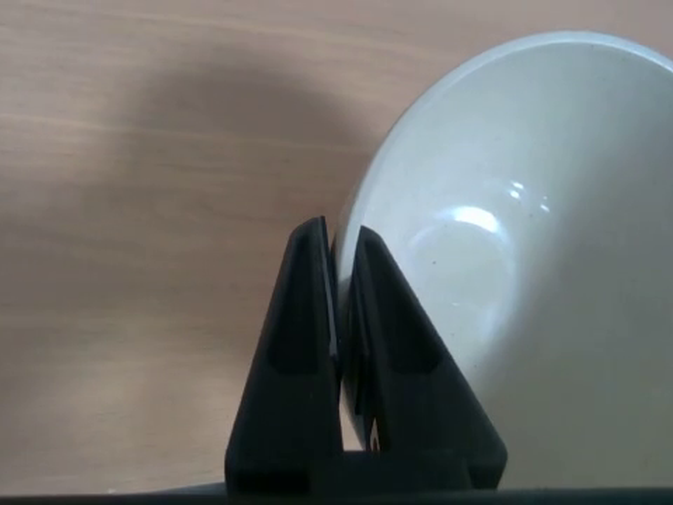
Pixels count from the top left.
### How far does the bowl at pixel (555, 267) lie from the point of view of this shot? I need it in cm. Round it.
That's 18 centimetres.

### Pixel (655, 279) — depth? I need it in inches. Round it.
7 inches from the camera.

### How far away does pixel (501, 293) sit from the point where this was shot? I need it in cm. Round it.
Approximately 18 centimetres.

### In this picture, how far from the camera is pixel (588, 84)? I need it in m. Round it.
It's roughly 0.14 metres from the lens.

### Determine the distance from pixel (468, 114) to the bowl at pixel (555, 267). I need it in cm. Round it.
Around 8 centimetres.

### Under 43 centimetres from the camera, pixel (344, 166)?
yes

